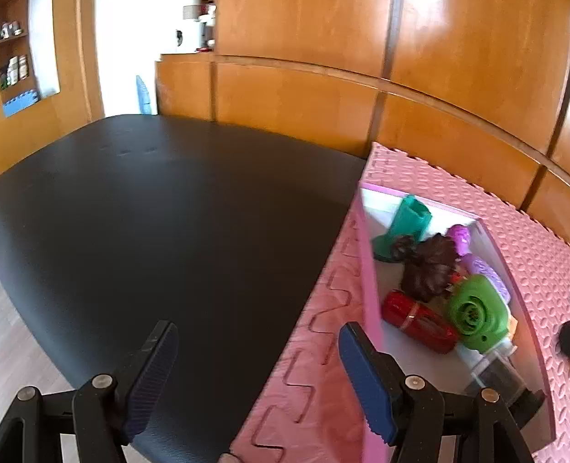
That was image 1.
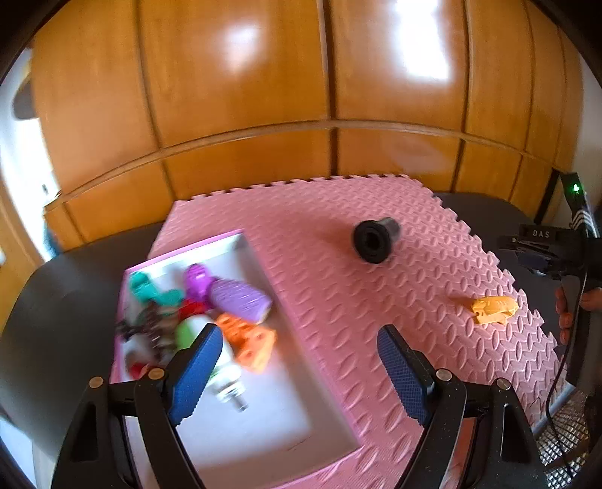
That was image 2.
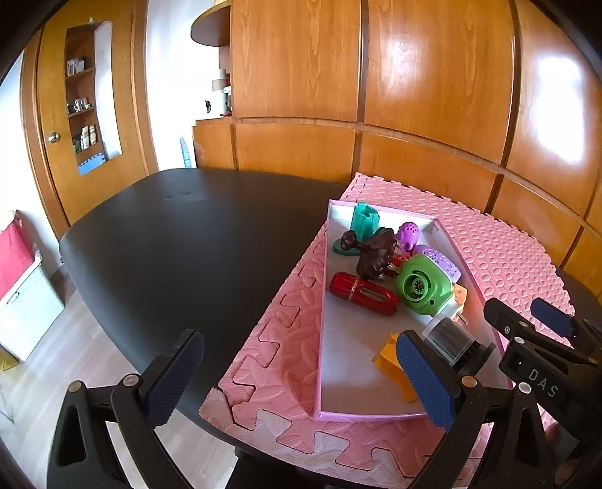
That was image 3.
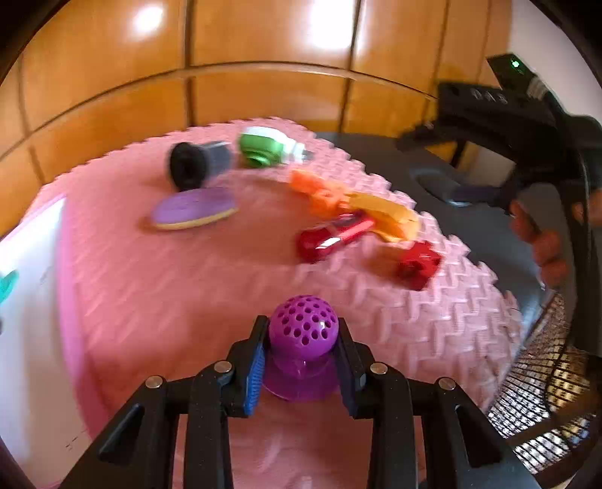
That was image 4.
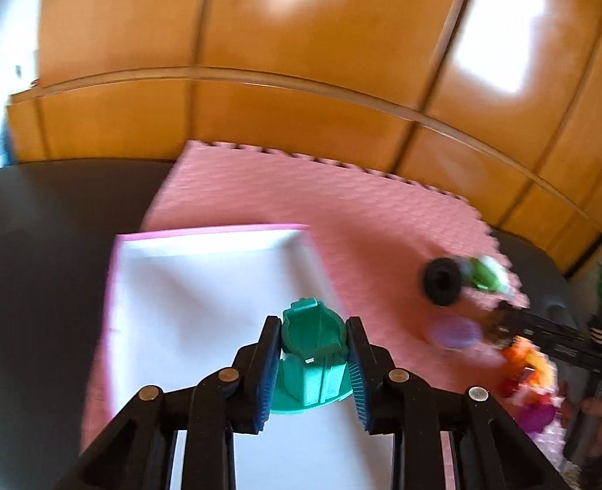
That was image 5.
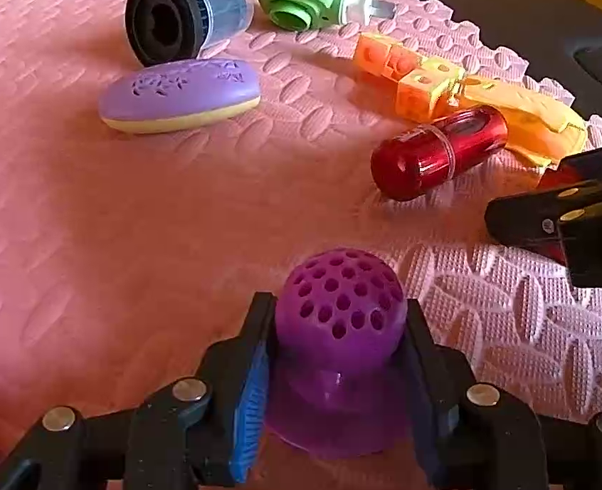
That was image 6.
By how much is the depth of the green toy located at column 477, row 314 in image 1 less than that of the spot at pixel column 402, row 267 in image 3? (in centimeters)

4.5 centimeters

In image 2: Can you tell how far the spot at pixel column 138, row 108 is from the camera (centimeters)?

about 31.3 centimeters

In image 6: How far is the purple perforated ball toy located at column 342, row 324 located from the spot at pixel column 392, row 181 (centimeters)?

about 7.9 centimeters

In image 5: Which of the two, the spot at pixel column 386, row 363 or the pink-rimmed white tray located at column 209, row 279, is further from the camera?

the pink-rimmed white tray located at column 209, row 279

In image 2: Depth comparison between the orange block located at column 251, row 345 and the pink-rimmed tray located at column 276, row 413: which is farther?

the orange block

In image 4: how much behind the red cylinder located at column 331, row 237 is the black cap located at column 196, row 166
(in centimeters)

about 3.3 centimeters

